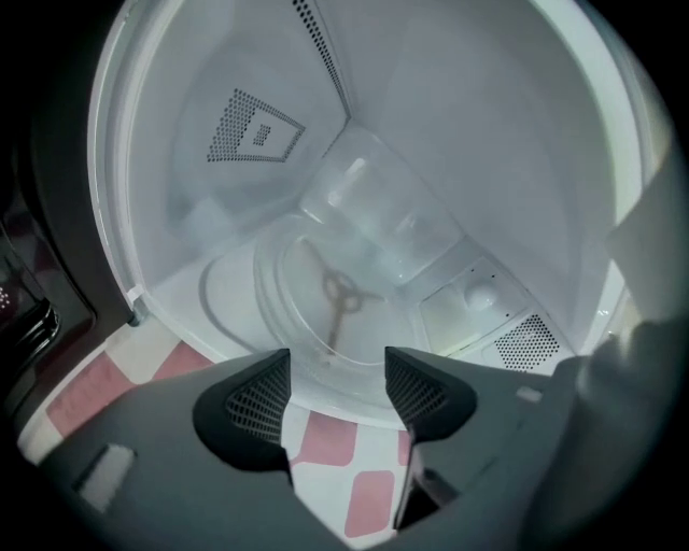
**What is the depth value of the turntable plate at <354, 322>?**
19.9 centimetres

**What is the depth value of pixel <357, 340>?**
18.1 centimetres

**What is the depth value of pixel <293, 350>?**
12.4 centimetres

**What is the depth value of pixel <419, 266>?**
28.2 centimetres

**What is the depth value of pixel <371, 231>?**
28.4 centimetres

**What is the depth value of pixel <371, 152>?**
20.6 centimetres

